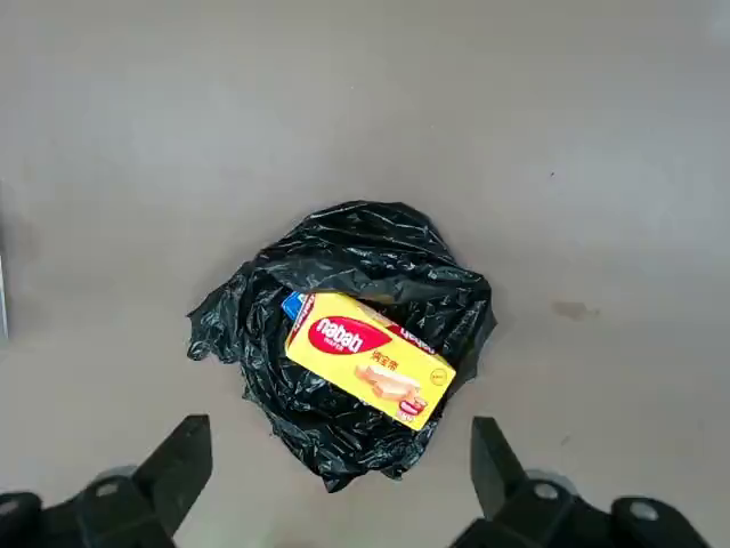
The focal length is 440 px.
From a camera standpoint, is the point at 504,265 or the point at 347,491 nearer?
the point at 504,265

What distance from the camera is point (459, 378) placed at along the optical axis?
606 mm

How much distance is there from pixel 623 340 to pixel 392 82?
0.489m

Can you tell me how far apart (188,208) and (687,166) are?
0.677 metres

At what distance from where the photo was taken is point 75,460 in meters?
0.675

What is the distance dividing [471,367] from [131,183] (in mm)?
518

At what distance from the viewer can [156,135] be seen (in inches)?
22.66

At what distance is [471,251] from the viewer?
0.614m

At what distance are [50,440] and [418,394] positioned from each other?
0.566 meters

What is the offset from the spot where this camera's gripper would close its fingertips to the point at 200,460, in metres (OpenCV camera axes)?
(-0.044, 0.006, -0.017)

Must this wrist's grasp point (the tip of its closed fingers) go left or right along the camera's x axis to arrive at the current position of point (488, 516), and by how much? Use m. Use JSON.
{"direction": "right", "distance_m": 0.030}

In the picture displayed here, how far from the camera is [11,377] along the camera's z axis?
0.647 m

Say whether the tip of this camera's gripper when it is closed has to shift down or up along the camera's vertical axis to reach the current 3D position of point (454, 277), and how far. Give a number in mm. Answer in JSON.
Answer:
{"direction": "up", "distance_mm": 54}

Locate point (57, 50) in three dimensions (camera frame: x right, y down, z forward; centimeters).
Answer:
(-39.0, -29.0, 55.4)

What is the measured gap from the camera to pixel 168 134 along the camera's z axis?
0.575 metres

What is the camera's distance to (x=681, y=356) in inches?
25.51

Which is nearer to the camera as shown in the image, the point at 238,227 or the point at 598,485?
the point at 238,227

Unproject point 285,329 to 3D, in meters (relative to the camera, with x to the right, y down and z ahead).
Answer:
(-0.115, 0.069, 0.627)

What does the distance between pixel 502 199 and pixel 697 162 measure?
0.880 ft

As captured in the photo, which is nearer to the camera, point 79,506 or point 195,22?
point 79,506

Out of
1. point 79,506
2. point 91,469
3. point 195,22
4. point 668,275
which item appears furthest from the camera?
point 91,469

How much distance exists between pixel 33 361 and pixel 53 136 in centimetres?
32.3

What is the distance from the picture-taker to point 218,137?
1.893 feet

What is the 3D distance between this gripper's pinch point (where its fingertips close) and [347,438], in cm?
50.4

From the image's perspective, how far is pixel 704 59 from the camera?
56.8cm

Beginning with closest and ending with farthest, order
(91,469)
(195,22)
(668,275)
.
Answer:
(195,22) → (668,275) → (91,469)

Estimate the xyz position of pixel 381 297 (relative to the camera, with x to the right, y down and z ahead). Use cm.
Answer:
(1.6, 1.9, 48.3)
